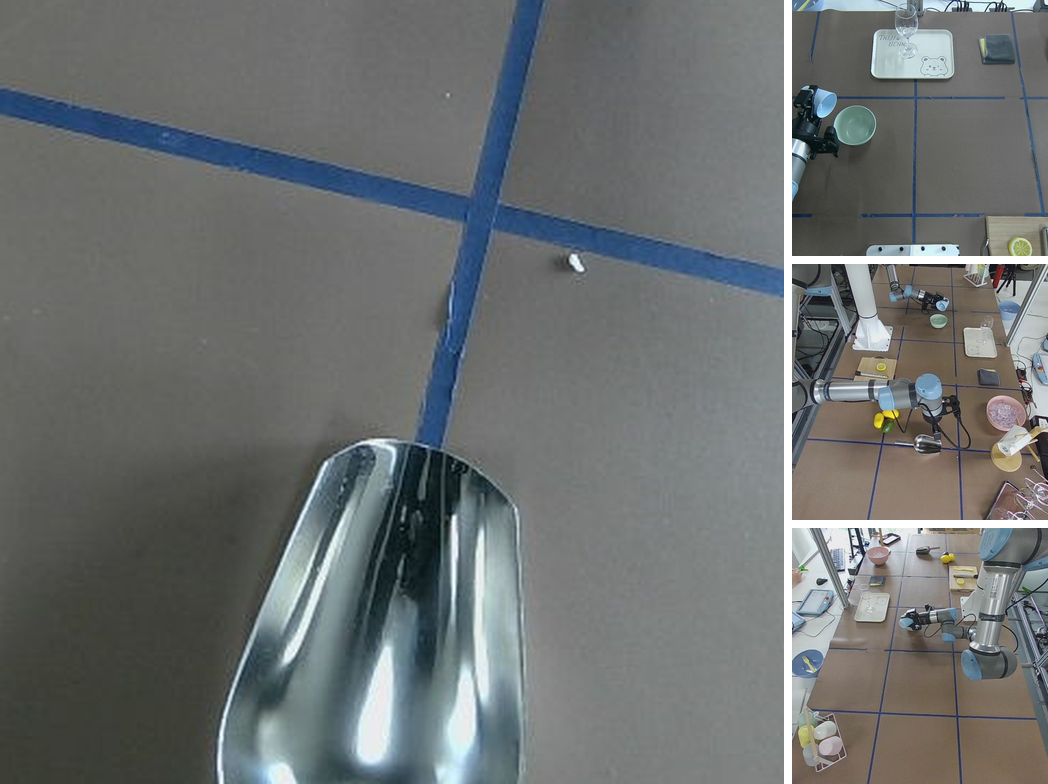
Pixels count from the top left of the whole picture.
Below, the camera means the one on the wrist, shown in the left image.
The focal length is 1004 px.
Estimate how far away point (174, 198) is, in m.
0.38
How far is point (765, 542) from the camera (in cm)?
36.4
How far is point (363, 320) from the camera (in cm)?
37.2
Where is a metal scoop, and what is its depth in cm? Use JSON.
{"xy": [383, 654], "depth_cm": 33.2}
